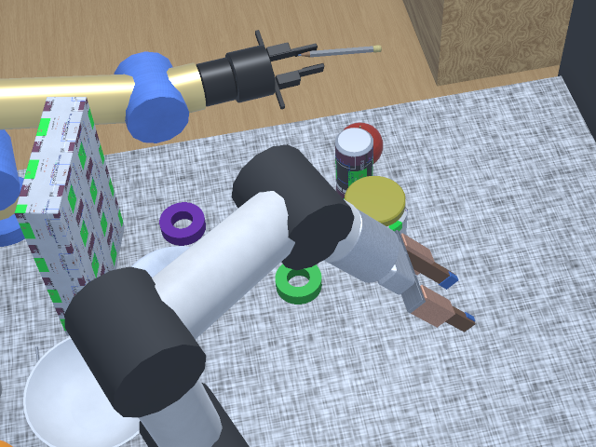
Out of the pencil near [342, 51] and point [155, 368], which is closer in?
point [155, 368]
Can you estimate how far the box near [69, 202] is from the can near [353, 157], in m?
0.39 m
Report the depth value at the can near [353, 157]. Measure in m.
1.39 m
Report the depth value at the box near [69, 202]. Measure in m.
1.21 m
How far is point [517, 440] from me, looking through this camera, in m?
1.26 m
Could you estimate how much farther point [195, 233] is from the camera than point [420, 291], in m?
0.31 m
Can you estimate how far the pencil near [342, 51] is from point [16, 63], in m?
1.63 m
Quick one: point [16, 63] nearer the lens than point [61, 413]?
nope
